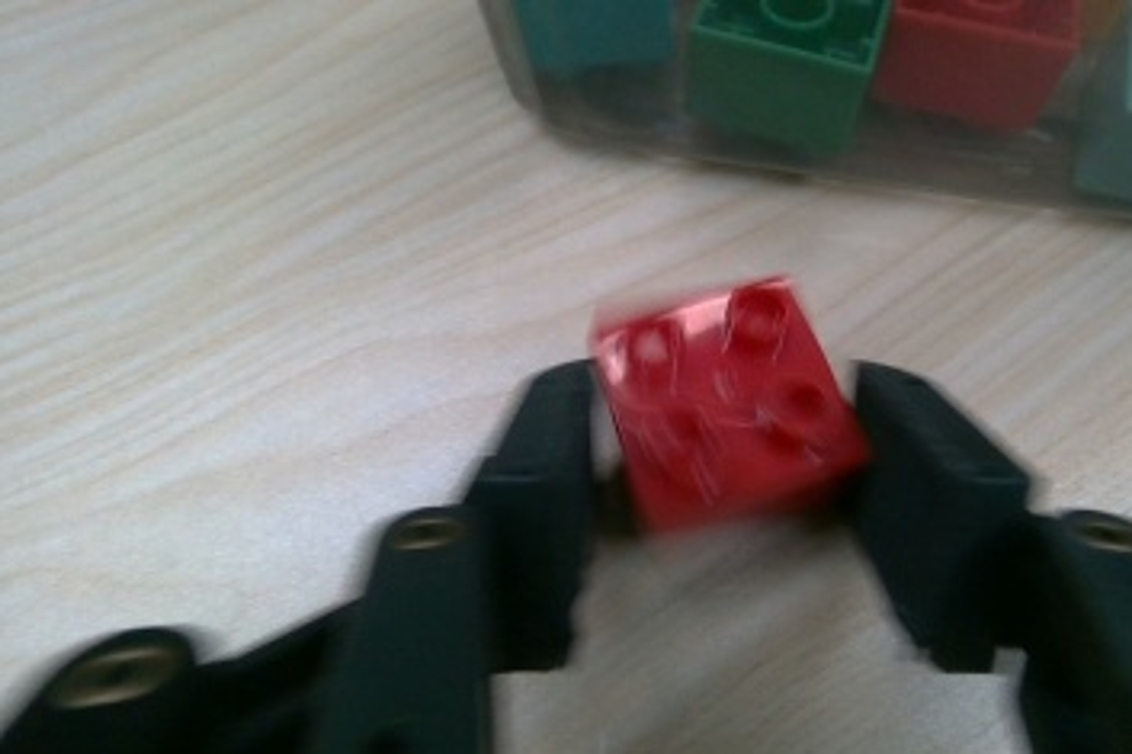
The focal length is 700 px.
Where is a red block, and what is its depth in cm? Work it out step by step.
Location: (723, 399)
Edge pixels: (620, 440), (836, 379)
Span in the image = sqrt((836 - 620)^2 + (440 - 379)^2) = 224 px
Physical span ≈ 2.8 cm
Distance = focal length * physical span / span in the image = 700 * 2.8 / 224 = 8.7 cm
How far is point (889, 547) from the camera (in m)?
0.083
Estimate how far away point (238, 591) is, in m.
0.105
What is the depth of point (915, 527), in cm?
7.7
